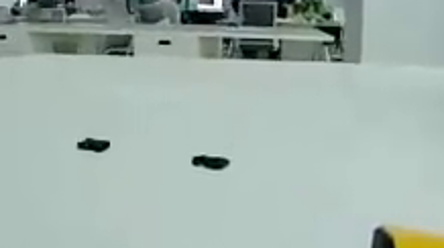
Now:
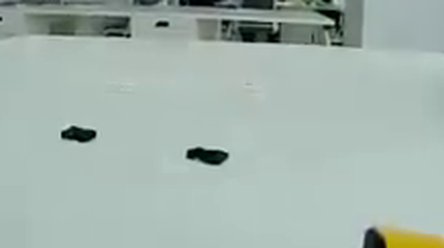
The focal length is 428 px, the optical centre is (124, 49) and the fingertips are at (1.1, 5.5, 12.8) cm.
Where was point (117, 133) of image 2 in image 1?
[122, 143]
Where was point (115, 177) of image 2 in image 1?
[119, 185]
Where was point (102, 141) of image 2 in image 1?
[111, 151]
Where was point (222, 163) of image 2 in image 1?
[224, 169]
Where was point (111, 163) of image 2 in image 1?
[115, 172]
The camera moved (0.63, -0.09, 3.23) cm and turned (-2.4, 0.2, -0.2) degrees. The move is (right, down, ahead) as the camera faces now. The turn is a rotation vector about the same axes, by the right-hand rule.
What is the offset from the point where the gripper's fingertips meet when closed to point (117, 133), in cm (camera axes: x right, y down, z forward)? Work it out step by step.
Same point in image 1: (122, 143)
Lens distortion: small
Corrected for the turn = (122, 143) rotated by (2.4, -0.2, 0.2) degrees = (120, 124)
Shift in y = 124 - 133 = -9 px, too small to triangulate
Estimated depth ≈ 39.4 cm
Right of the camera ≈ -0.7 cm
Down from the camera ≈ 7.9 cm
From the fingertips = (right, down, depth) - fingertips = (-0.7, 7.9, 39.4) - (1.1, 5.5, 12.8) = (-1.8, 2.4, 26.6) cm
Would the fingertips close on that exact spot? no
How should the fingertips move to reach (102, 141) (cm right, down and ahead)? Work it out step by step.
Same point in image 1: (111, 151)
Lens distortion: small
Corrected for the turn = (111, 151) rotated by (2.4, -0.2, 0.2) degrees = (109, 132)
Shift in y = 132 - 141 = -9 px, too small to triangulate
Estimated depth ≈ 37.6 cm
Right of the camera ≈ -1.9 cm
Down from the camera ≈ 8.3 cm
From the fingertips = (right, down, depth) - fingertips = (-1.9, 8.3, 37.6) - (1.1, 5.5, 12.8) = (-3.0, 2.8, 24.8) cm
Would the fingertips close on that exact spot? no
